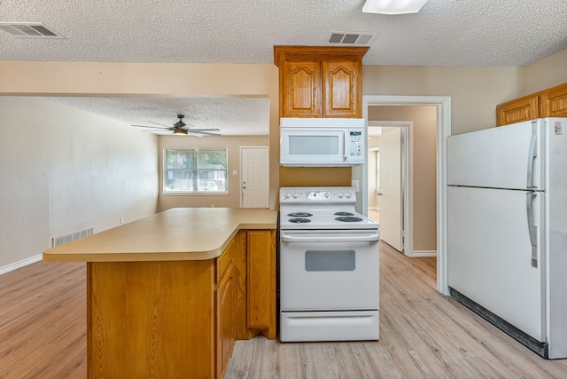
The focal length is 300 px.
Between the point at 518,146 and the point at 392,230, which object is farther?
the point at 392,230

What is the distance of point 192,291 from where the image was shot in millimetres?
1447

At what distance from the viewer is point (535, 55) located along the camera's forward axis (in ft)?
9.02

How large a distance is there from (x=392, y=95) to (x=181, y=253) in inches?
101

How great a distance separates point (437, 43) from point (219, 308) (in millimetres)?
2612

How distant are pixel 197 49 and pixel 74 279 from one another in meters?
2.89

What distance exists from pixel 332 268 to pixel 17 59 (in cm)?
345

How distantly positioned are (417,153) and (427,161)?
0.18m

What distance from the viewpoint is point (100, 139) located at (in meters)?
5.47

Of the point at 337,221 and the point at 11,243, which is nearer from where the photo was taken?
the point at 337,221

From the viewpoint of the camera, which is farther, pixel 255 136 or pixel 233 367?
pixel 255 136

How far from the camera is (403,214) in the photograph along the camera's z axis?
4426 mm

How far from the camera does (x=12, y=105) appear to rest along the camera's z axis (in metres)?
3.74

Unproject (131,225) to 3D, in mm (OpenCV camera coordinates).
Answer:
(-1068, 249, 2107)

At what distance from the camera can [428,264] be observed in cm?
403

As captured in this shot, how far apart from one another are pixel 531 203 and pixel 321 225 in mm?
1391

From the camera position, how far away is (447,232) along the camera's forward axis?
2.99 meters

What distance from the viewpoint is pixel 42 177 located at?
4152mm

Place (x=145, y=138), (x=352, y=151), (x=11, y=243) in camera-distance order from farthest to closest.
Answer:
(x=145, y=138) → (x=11, y=243) → (x=352, y=151)

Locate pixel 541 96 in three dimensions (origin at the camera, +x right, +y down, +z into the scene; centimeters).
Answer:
(213, -77, 247)

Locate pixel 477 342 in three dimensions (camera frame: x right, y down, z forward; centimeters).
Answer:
(140, 109, 215)

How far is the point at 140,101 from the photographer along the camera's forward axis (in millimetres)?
4418

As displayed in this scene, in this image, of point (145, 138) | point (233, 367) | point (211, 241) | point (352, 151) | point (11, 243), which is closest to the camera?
point (211, 241)
